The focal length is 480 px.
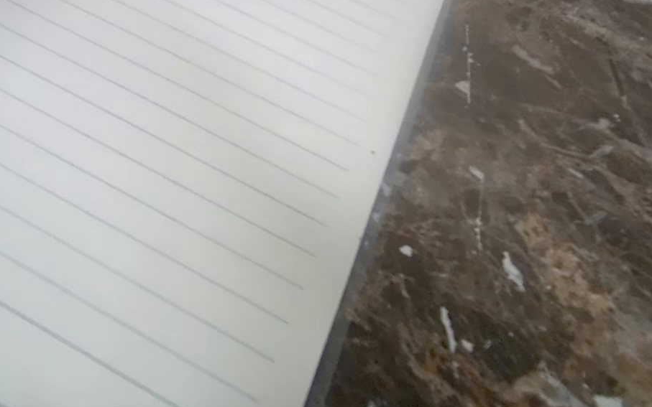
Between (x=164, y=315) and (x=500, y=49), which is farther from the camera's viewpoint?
(x=500, y=49)

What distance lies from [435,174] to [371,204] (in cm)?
2.6

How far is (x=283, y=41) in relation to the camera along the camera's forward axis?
15.3cm

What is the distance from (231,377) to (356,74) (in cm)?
9.5

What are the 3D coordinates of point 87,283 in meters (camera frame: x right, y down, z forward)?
(-0.056, 0.018, 0.104)

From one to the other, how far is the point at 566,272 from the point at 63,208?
0.448 ft

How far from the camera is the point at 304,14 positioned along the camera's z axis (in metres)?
0.16

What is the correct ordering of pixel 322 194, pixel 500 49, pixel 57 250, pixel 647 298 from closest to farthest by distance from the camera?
pixel 57 250
pixel 322 194
pixel 647 298
pixel 500 49

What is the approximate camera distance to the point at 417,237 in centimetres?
14.1

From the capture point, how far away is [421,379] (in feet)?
0.41

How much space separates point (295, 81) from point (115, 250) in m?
0.07

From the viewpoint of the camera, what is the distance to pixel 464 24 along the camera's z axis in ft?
0.61

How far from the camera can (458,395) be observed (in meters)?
0.13

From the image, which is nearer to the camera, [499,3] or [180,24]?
[180,24]

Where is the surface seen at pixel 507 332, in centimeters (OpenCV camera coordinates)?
(4.4, 3.1, 13.8)

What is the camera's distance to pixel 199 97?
0.439ft

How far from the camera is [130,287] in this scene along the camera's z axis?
0.11 m

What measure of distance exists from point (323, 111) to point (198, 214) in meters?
0.05

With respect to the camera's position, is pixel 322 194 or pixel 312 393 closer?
pixel 312 393

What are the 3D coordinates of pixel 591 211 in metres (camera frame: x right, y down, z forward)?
(0.076, 0.002, 0.164)

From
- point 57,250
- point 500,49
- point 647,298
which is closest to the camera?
point 57,250

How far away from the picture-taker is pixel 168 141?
0.12 m
